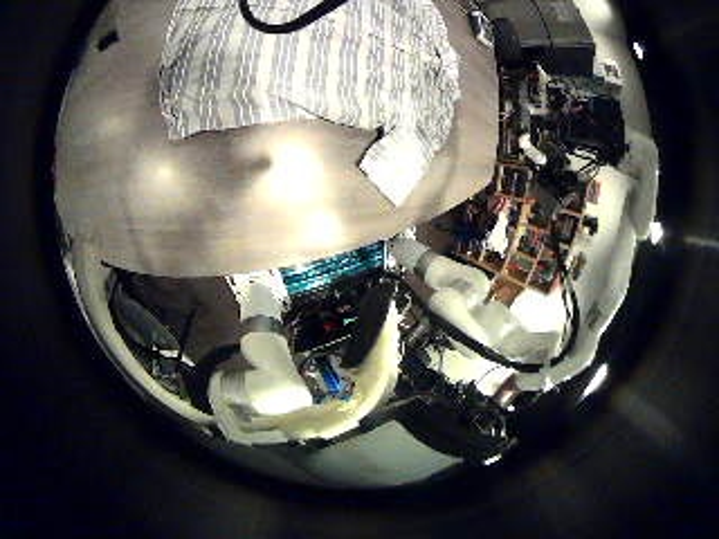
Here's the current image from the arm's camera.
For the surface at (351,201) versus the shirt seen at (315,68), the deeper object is the surface at (351,201).
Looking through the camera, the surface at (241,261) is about 9.9 inches away.
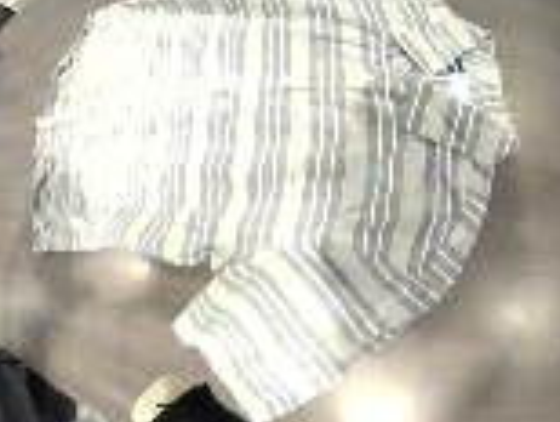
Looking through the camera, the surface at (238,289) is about 10.6 inches away.
